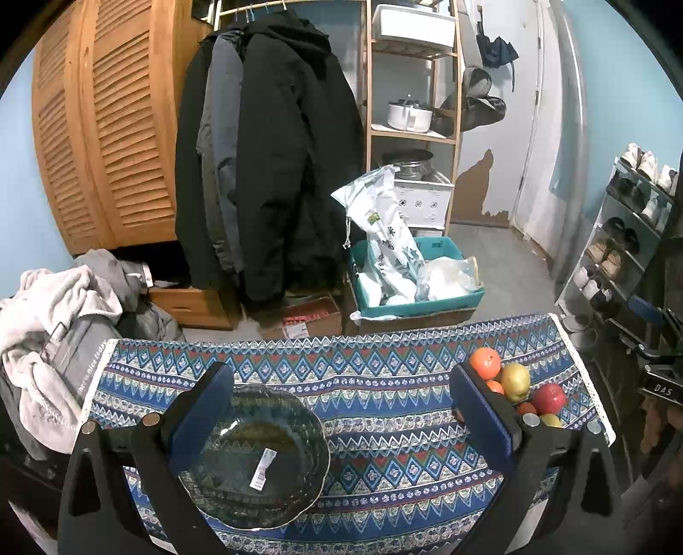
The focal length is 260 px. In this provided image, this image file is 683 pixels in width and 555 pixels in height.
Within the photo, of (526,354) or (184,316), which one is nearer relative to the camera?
(526,354)

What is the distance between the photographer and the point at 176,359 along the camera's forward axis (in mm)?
449

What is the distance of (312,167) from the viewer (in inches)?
22.37

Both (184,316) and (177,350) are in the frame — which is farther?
(184,316)

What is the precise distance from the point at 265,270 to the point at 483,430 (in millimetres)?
607

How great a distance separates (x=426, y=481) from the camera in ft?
1.003

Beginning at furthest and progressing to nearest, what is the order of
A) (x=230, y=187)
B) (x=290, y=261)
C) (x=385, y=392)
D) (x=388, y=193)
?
(x=290, y=261), (x=388, y=193), (x=230, y=187), (x=385, y=392)

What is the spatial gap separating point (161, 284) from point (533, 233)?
2.251 metres

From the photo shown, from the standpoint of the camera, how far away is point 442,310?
0.648 metres

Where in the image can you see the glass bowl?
(256,457)

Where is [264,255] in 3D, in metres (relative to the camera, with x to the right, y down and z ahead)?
(-0.178, -0.076, 0.601)

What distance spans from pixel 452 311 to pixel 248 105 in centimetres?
71.0

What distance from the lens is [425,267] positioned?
2.189 feet

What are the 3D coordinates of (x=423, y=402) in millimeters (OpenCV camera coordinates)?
(149, 204, 419)

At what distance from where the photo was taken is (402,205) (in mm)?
789

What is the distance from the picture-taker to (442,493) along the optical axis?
285 millimetres

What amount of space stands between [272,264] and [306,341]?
23.4cm

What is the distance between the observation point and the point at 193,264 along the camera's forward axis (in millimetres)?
646
